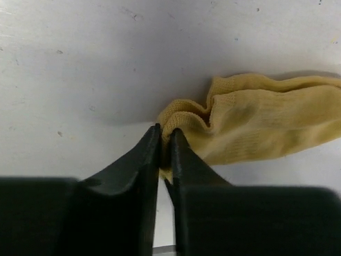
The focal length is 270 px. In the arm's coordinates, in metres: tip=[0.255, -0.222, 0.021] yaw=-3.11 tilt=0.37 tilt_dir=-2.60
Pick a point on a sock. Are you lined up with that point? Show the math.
Sock: at (282, 119)
Spot straight below the gripper: (161, 119)
Offset right in the image ≈ 0.074 m
Offset up in the image ≈ -0.008 m
Image right, in the arm's axes = (cos(yaw), sin(yaw)) = (cos(-3.11), sin(-3.11)) = (-1.000, -0.032)
Image up, in the arm's axes = (-sin(yaw), cos(yaw)) = (0.032, -1.000)
Move = offset right × image right + offset up × image up = 0.074 × (-1.000, -0.032) + (-0.008) × (0.032, -1.000) = (-0.074, 0.006) m
Target = tip + move = (0.255, -0.222) + (-0.074, 0.006) = (0.181, -0.216) m
Distance to move = √((-0.074)² + 0.006²) = 0.074 m
Lined up (within 0.02 m)? 0.074 ≥ 0.02, so no
